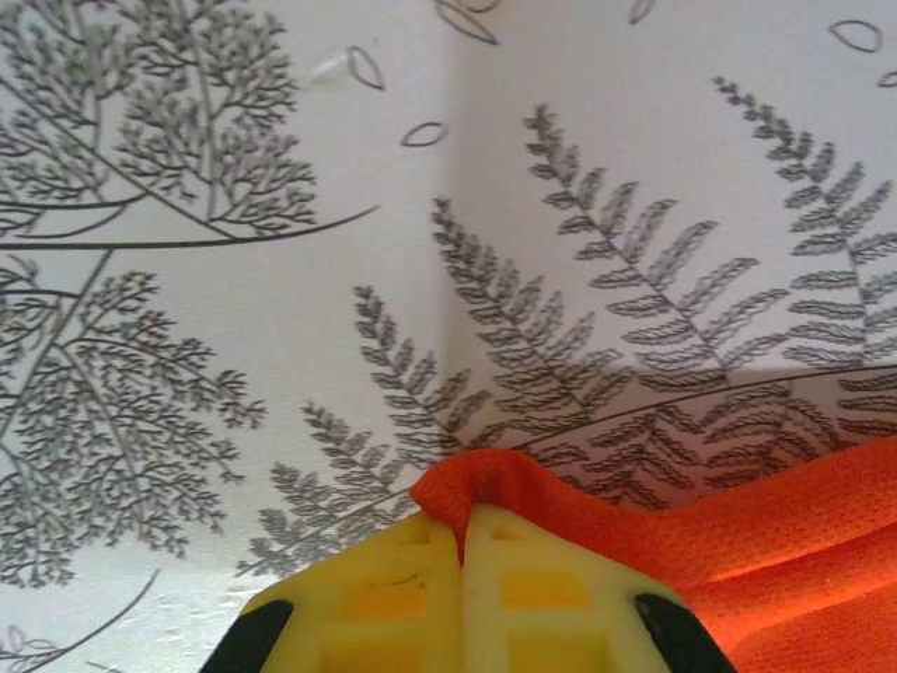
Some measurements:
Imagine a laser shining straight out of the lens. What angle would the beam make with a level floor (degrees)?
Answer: 77
